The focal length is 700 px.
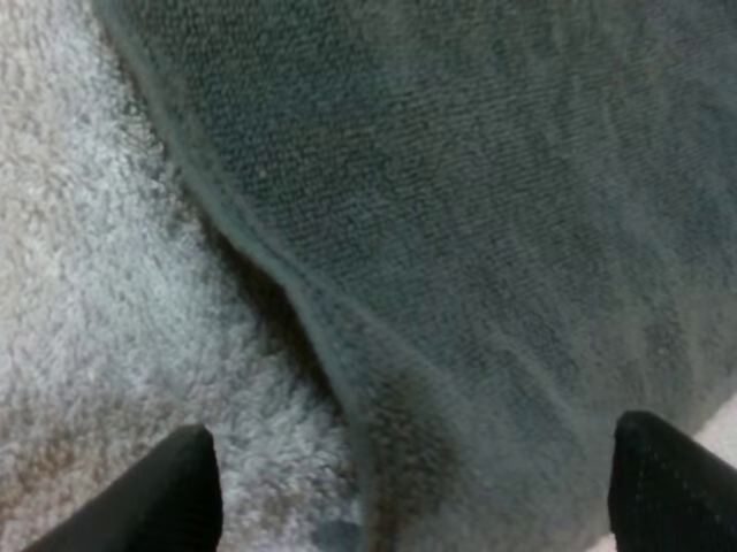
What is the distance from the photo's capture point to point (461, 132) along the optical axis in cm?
19.4

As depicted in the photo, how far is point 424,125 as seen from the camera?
0.609ft

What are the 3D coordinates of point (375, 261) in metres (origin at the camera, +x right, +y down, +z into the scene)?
(-0.002, -0.007, 0.173)

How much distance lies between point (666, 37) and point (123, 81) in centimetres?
20.8

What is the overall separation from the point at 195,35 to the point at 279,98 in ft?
0.072

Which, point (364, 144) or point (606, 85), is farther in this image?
point (606, 85)

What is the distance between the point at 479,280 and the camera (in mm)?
193

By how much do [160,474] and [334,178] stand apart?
98mm

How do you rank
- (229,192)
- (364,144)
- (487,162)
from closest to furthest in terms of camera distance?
(229,192) → (364,144) → (487,162)

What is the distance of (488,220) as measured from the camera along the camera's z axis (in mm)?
197

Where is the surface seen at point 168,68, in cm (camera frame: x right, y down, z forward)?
(-4.4, -4.6, 14.6)

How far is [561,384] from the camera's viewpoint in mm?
208

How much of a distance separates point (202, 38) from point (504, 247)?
9.8cm

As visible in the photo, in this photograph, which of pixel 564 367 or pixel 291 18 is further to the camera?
pixel 564 367

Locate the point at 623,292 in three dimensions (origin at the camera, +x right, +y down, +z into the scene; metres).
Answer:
(0.079, 0.001, 0.232)

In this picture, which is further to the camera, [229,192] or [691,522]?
[229,192]

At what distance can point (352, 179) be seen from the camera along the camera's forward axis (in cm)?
17.1

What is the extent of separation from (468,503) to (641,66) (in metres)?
0.170

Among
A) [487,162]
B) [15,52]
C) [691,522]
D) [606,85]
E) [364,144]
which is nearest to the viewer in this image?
[691,522]

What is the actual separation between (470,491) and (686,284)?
128 mm

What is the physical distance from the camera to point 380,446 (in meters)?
0.163

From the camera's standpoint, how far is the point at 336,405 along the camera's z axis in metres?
0.166

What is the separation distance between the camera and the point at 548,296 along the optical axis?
0.686 ft
